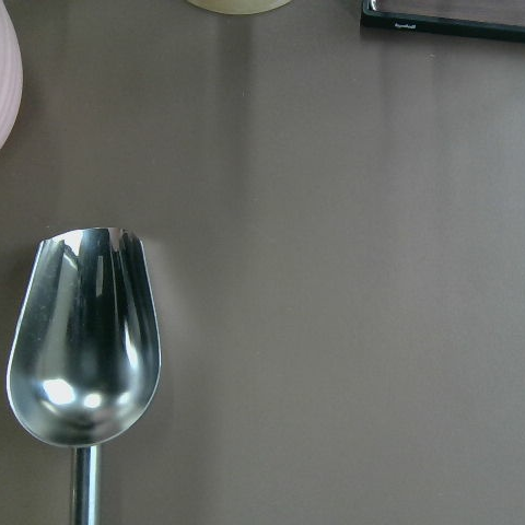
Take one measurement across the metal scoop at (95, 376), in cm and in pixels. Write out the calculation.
Physical size ≈ 9.6 cm
Edges: (10, 356), (154, 390)
Size in the image = √((154 - 10)² + (390 - 356)²) = 148 px
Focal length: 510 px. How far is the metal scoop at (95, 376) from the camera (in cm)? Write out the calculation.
Depth = focal length · physical size / size in the image = 510 · 9.6 / 148 = 33.1 cm
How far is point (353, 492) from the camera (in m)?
0.376
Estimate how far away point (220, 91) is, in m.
0.379
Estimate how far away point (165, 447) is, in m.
0.367
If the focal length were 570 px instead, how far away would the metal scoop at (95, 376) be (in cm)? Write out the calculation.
Depth = focal length · physical size / size in the image = 570 · 9.6 / 148 = 37.0 cm
